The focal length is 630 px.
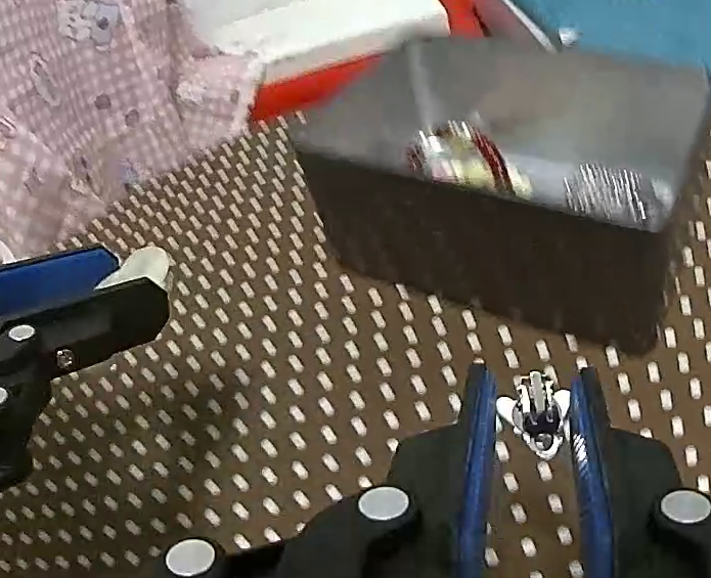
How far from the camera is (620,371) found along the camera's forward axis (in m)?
0.213

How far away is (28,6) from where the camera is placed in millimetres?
794

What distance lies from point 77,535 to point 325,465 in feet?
0.370

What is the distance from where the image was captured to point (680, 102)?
0.220 m

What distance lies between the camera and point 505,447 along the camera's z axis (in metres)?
0.205

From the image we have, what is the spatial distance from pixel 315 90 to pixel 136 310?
3.528 feet

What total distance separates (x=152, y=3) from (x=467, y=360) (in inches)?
41.58

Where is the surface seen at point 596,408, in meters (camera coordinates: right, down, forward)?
(0.040, 0.021, 0.101)

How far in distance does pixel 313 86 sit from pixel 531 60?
0.982m

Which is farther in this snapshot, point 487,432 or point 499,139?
point 499,139

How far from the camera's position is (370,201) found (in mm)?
234

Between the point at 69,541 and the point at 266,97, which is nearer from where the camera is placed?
the point at 69,541

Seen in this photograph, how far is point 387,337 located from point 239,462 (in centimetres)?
7.8

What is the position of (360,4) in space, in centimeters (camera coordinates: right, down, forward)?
(-1.2, -60.3, 126.6)

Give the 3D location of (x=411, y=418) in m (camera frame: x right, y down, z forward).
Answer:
(0.019, 0.047, 0.225)

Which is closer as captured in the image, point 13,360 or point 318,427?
point 13,360

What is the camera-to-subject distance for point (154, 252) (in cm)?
18.7

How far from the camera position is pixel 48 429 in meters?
0.268

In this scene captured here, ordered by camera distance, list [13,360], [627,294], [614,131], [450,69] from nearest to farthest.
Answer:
[13,360] → [627,294] → [614,131] → [450,69]

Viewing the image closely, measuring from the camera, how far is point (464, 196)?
202 millimetres

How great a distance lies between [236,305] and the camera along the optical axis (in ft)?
0.944

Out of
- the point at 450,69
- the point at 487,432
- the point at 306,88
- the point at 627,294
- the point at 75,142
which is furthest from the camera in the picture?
the point at 306,88

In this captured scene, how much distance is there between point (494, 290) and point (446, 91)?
113 millimetres
